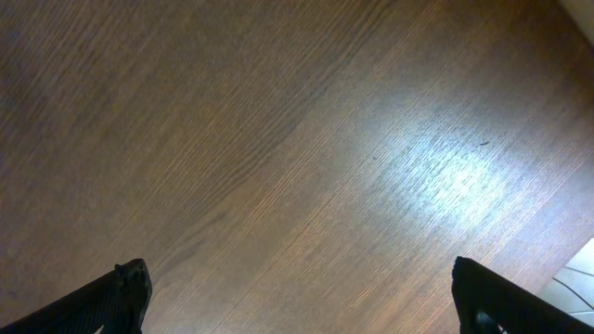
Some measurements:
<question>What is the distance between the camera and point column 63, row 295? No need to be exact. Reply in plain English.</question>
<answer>Roughly 30 cm.</answer>
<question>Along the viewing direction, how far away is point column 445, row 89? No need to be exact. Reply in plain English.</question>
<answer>30 cm.</answer>
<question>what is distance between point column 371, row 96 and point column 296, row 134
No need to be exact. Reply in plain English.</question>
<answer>My estimate is 8 cm.</answer>
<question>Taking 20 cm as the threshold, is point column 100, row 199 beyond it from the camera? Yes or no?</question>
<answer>Yes.</answer>
